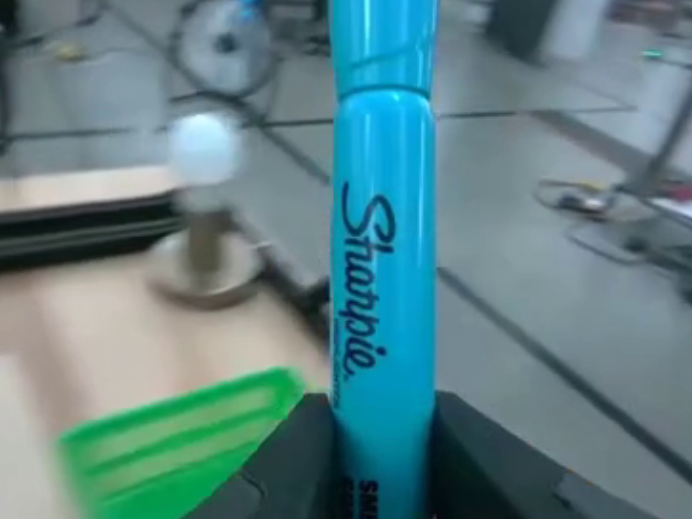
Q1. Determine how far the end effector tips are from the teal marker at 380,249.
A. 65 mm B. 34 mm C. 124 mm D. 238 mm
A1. B

